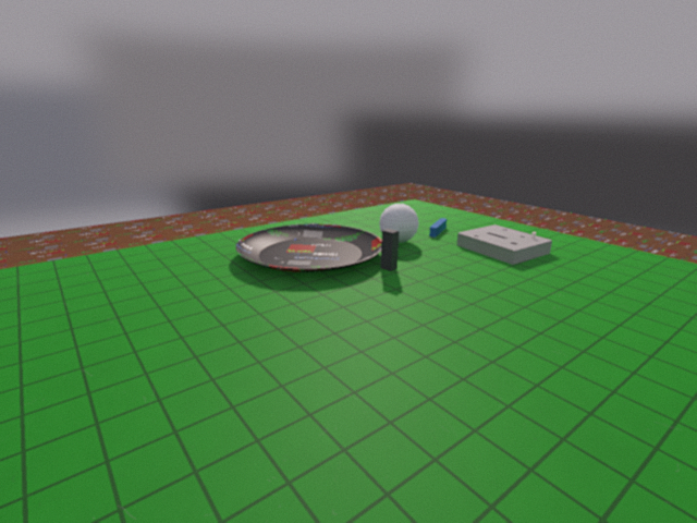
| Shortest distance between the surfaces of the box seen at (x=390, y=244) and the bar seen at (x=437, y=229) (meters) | 0.180 |
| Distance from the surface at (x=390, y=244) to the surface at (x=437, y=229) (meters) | 0.207 |
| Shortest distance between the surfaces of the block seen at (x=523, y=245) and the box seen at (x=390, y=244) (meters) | 0.160 |
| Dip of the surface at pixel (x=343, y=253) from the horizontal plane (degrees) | 0 |
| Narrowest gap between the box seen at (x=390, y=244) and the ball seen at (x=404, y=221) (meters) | 0.088 |
